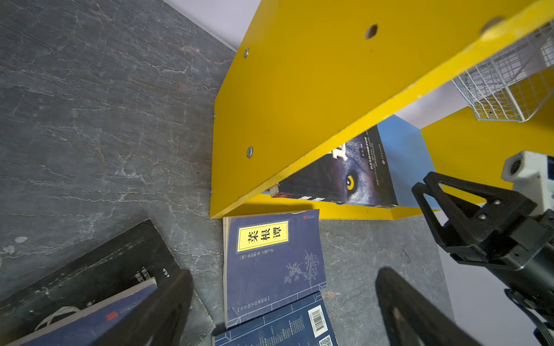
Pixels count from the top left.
Provide the 3D position vector of the yellow label in the camera's frame, axes x forward, y left, z up, in centimetres.
=> (28.8, 2.9, -9.1)
Roughly where is the black book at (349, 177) relative to the camera, in centimetres? Use x forward, y left, z up for the axes and give x, y, z.
=> (24.3, -8.6, -0.8)
